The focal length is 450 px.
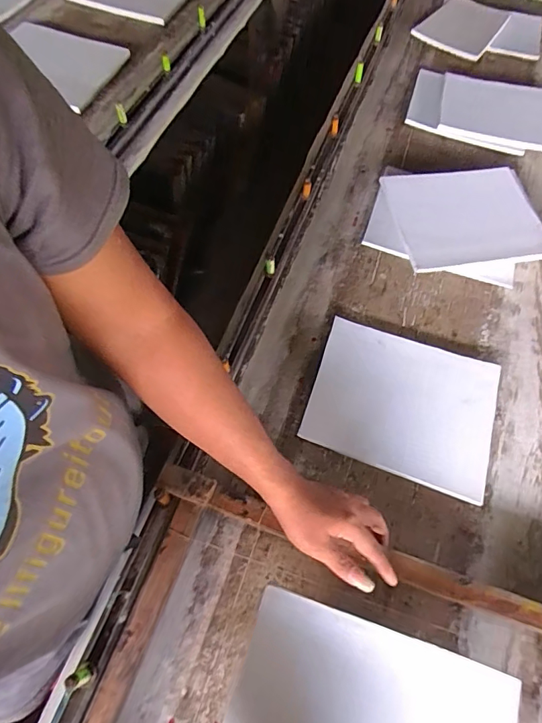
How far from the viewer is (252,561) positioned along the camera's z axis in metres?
0.590

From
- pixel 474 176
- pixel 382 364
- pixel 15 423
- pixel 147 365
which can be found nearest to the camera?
pixel 15 423

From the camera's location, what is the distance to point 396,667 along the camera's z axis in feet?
1.577

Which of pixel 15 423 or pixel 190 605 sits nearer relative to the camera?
pixel 15 423

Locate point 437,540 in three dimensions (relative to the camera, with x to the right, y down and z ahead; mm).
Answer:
(224, 238, 612)

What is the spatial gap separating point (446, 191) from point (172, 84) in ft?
2.001

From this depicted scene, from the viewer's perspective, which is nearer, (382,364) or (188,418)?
(188,418)

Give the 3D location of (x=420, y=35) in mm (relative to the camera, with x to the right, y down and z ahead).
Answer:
(353, -766, 995)

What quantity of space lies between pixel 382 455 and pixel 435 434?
84 mm

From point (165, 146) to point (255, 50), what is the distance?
1.631ft

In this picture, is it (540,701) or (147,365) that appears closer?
(147,365)

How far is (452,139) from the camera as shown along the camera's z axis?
0.906 meters

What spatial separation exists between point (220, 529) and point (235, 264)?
49.36 inches

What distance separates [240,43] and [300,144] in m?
0.399

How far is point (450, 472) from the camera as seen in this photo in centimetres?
62.8

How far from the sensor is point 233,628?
22.12 inches

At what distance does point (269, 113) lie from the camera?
164.1cm

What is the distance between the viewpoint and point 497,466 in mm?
642

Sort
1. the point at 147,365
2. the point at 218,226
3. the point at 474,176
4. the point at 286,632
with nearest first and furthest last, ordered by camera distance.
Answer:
the point at 147,365 → the point at 286,632 → the point at 474,176 → the point at 218,226

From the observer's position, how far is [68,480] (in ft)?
1.273

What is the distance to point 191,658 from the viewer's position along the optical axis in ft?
1.800

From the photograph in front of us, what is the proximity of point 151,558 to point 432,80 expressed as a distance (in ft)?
3.442

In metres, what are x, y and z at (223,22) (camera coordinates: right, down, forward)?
(-0.105, -0.758, 0.967)
